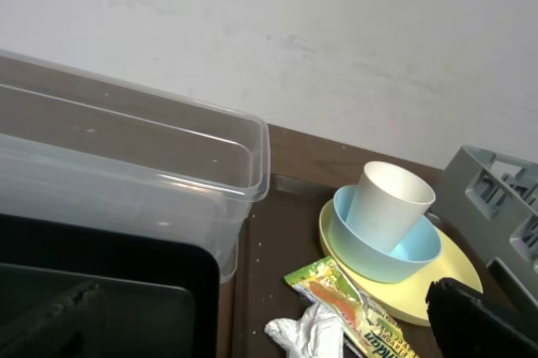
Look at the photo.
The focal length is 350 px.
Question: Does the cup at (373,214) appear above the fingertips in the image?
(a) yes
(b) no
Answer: (a)

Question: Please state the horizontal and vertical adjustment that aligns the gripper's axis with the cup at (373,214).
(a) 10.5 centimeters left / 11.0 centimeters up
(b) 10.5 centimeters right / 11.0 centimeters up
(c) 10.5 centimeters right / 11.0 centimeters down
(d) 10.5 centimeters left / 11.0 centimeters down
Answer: (c)

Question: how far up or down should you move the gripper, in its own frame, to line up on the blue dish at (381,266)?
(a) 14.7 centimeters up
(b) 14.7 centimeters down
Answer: (b)

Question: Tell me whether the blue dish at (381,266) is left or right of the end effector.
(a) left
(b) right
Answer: (b)

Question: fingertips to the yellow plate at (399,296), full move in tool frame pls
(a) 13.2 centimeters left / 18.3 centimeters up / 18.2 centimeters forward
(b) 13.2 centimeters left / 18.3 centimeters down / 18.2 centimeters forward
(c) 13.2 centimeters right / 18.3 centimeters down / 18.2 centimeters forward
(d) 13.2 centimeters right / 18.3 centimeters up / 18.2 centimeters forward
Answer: (c)

